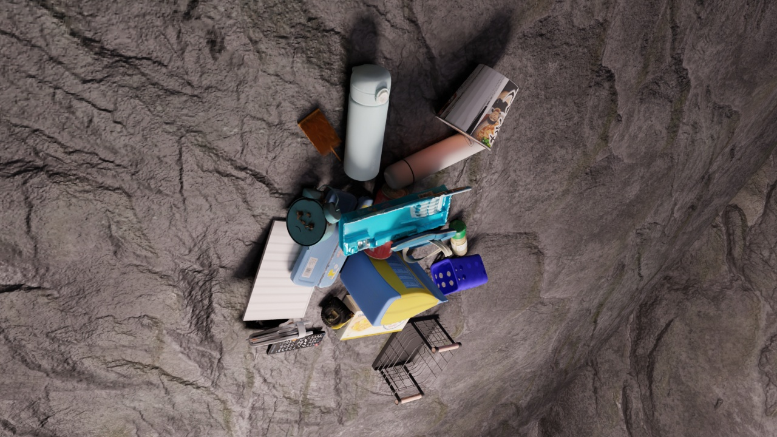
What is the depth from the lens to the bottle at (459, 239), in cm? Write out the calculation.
Edge pixels: (456, 218), (460, 256)
Physical span across the view ≈ 9.3 cm
Apparent span = √((460 − 456)² + (256 − 218)²) = 38 px
Focal length ≈ 560 px
Depth = focal length × physical span / apparent span = 560 × 9.3 / 38 = 137.1 cm
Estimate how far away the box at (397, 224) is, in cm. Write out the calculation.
Edge pixels: (338, 225), (470, 189)
Physical span across the view ≈ 25.5 cm
Apparent span = √((470 − 338)² + (225 − 189)²) = 137 px
Depth = focal length × physical span / apparent span = 560 × 25.5 / 137 = 104.2 cm
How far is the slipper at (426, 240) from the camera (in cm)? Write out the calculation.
Edge pixels: (391, 247), (455, 234)
Physical span across the view ≈ 14.3 cm
Apparent span = √((455 − 391)² + (247 − 234)²) = 65 px
Depth = focal length × physical span / apparent span = 560 × 14.3 / 65 = 123.2 cm
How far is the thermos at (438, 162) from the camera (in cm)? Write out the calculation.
Edge pixels: (385, 182), (473, 140)
Physical span across the view ≈ 19.4 cm
Apparent span = √((473 − 385)² + (182 − 140)²) = 98 px
Depth = focal length × physical span / apparent span = 560 × 19.4 / 98 = 110.9 cm
